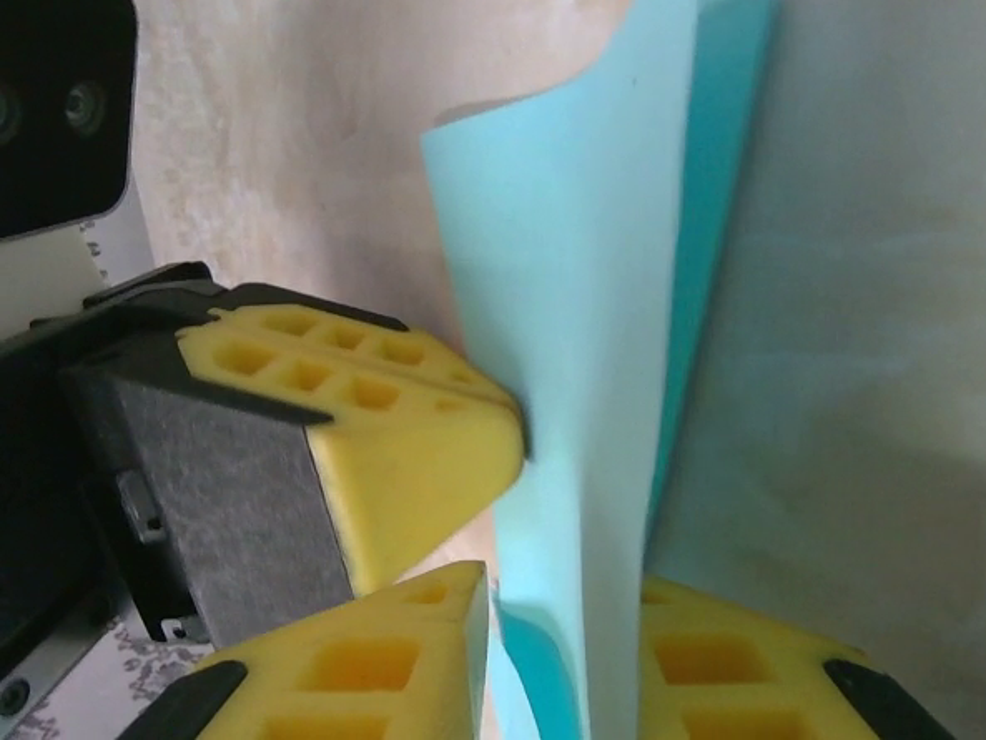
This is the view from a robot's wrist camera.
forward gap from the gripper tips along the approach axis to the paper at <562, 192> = 1.3 in
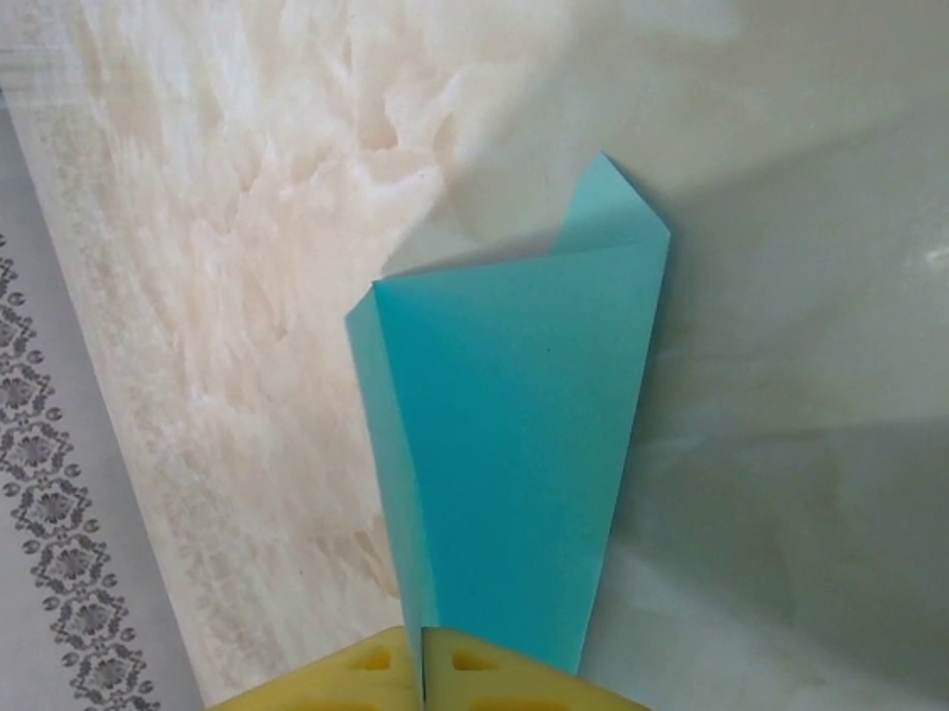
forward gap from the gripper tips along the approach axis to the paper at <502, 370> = 1.4 in
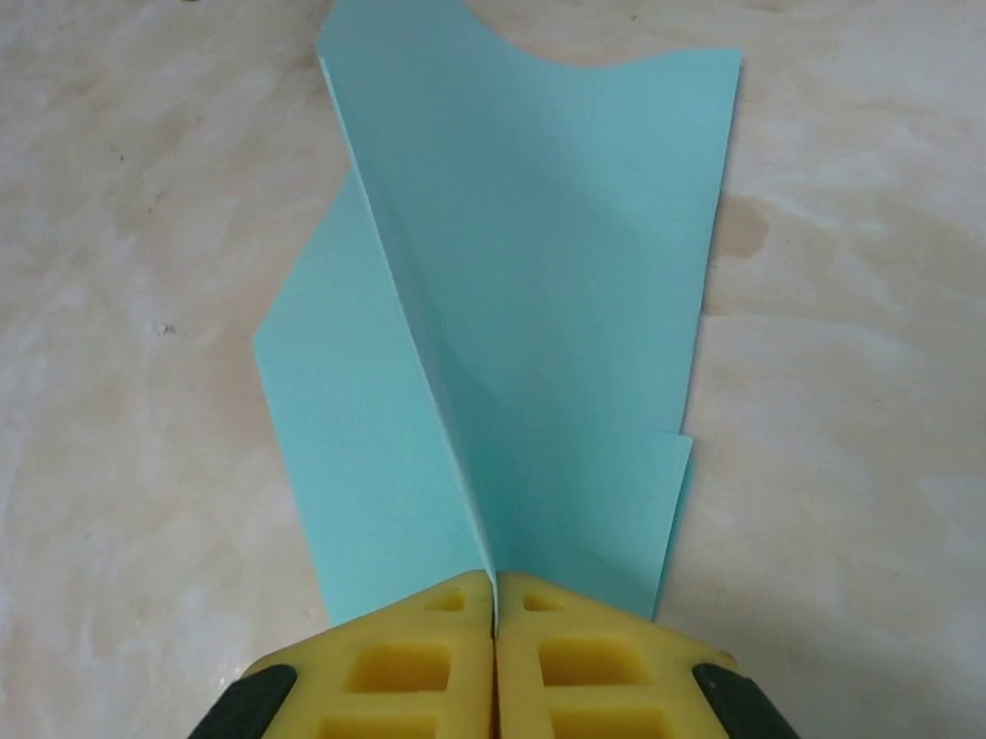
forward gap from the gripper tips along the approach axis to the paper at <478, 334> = 1.9 in
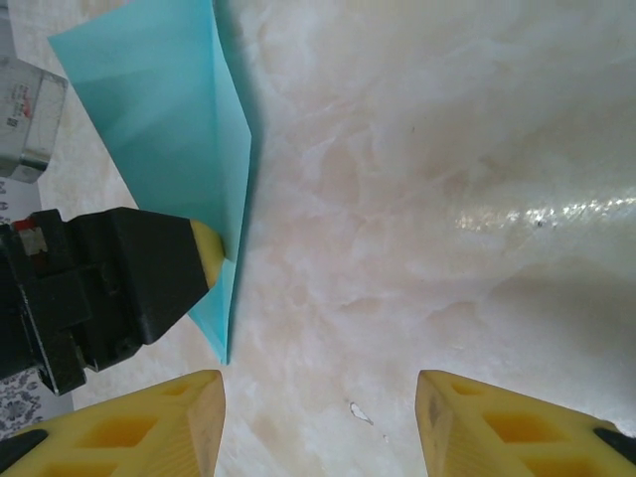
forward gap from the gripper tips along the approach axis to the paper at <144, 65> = 6.0 in
